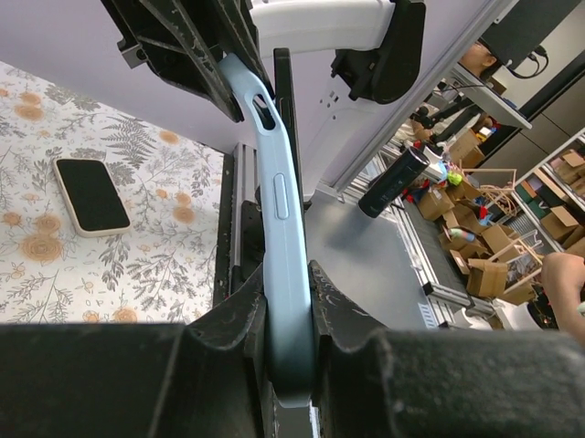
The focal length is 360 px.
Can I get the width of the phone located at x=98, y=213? The phone located at x=98, y=213: about 77 millimetres.
